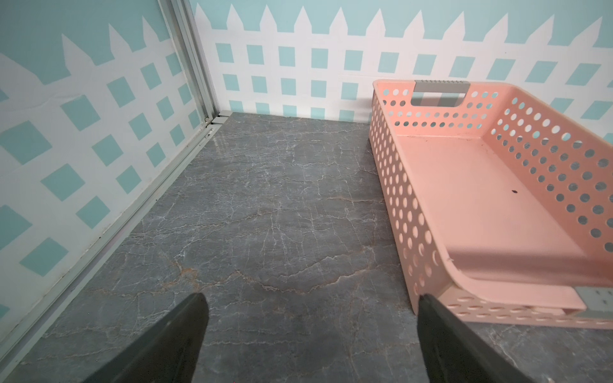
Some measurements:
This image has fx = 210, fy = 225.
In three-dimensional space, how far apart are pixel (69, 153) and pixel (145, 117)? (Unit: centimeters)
11.5 centimeters
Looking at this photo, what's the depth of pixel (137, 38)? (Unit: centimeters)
31.0 centimeters
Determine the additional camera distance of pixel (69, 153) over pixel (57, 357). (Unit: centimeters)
8.4 centimeters
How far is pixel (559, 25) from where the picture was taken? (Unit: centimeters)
30.9 centimeters
